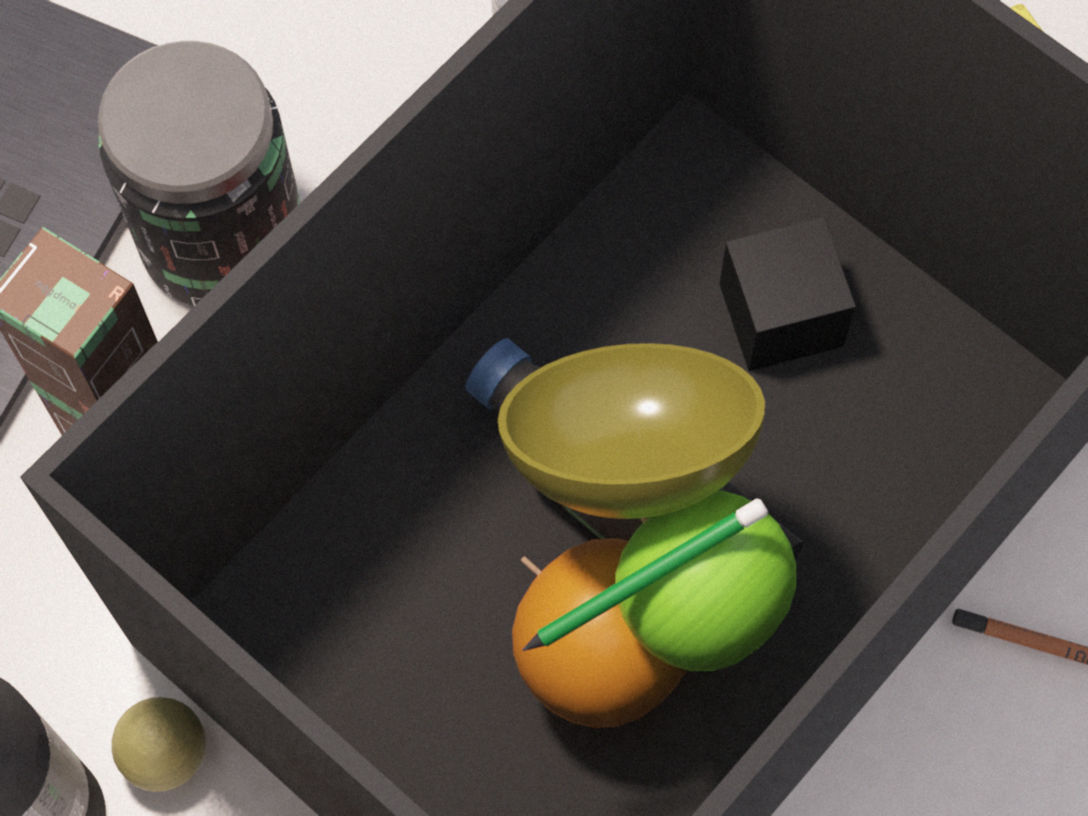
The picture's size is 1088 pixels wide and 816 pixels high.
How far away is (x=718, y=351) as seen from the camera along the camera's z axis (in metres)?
1.032

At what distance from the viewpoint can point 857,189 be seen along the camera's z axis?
1032 mm

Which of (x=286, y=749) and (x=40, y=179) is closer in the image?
(x=286, y=749)

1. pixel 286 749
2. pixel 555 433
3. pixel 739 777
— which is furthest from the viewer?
pixel 555 433

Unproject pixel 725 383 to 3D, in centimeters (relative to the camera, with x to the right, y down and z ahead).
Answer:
(7.2, -1.0, 88.7)

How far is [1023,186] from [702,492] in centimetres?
20.8

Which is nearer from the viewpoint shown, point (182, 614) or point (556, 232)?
point (182, 614)

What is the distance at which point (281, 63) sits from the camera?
1.093 meters

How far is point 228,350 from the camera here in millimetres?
837

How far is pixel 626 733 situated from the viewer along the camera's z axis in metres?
0.967

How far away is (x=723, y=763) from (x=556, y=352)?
20.5 centimetres

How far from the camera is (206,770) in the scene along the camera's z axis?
965 mm

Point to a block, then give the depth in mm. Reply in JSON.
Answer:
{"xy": [786, 294], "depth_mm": 993}

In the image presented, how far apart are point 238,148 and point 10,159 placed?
0.573 feet

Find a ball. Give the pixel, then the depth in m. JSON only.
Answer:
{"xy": [158, 743], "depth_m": 0.930}

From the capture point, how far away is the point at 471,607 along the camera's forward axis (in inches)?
38.90

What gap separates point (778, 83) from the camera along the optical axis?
1.010 meters

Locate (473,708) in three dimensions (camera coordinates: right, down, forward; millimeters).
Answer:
(-31, 131, 971)

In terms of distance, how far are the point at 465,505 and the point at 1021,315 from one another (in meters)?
0.266
